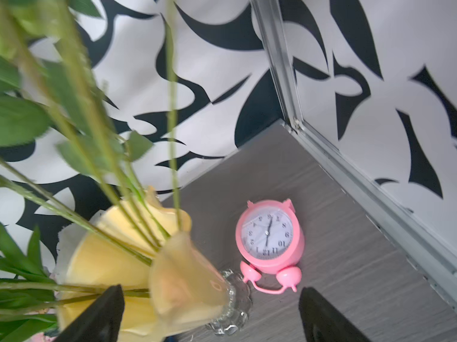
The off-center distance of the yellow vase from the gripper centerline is 13.1 centimetres to the left.
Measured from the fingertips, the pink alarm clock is 25.4 centimetres away.
